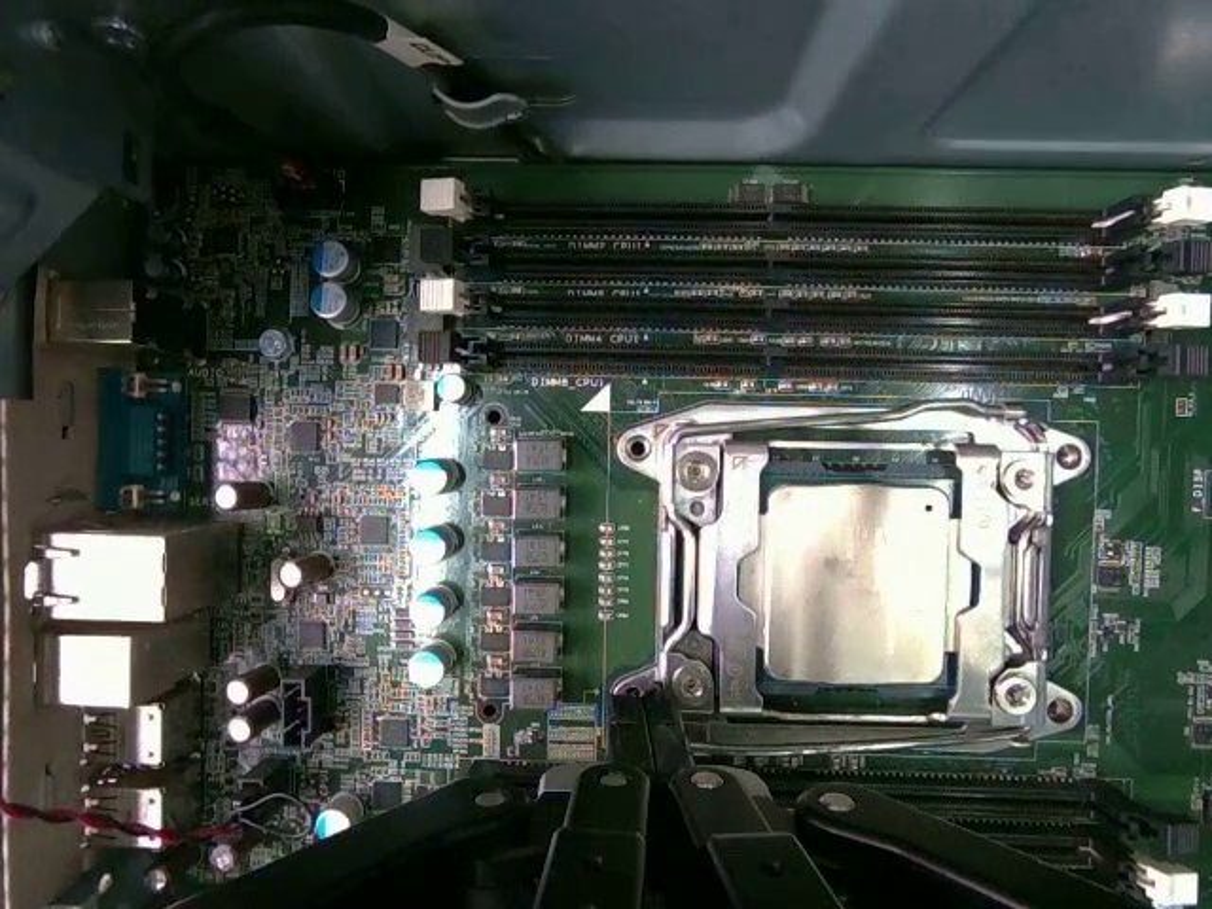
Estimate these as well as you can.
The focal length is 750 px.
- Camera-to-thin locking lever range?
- 162 mm
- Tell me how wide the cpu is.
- 39 mm
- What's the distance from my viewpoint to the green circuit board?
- 167 mm
